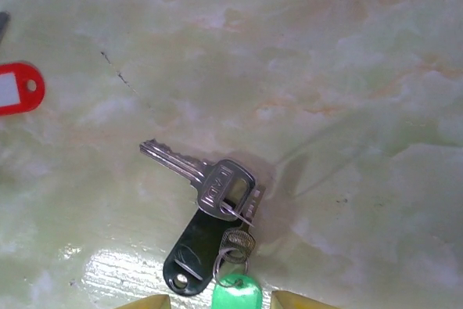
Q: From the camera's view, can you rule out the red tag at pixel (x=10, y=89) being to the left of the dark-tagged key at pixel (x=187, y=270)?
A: no
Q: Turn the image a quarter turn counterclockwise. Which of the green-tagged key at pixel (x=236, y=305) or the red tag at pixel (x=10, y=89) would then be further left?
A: the red tag
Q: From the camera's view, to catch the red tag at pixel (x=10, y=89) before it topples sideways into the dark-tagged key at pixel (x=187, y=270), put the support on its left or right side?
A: right
